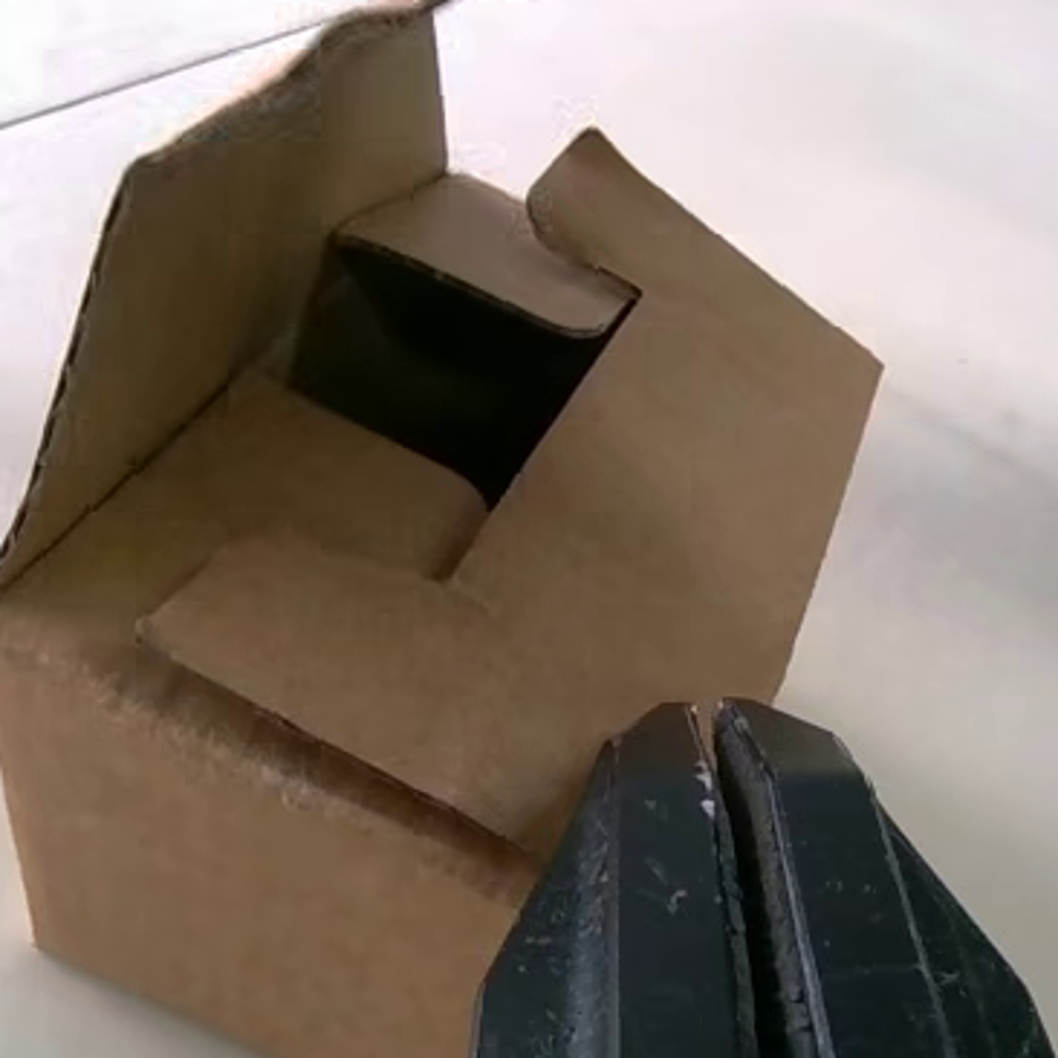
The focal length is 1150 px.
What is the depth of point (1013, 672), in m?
0.209
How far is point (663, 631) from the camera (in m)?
0.107
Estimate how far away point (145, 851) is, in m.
0.105
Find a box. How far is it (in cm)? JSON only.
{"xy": [435, 475], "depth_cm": 11.0}
